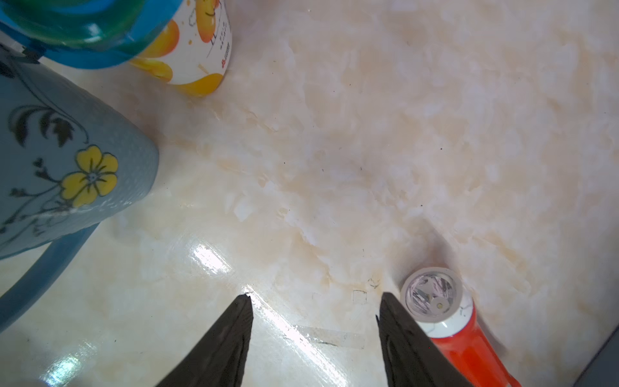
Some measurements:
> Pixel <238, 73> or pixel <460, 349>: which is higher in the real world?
It's pixel <460, 349>.
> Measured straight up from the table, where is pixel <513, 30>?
Its height is 0.000 metres.
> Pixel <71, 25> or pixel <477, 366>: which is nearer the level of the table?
It's pixel <477, 366>.
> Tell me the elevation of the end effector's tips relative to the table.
The tips are 0.078 metres up.
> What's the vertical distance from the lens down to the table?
It's 0.172 metres up.
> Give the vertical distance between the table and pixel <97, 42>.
Its height is 0.097 metres.
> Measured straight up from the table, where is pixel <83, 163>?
It's 0.078 metres up.
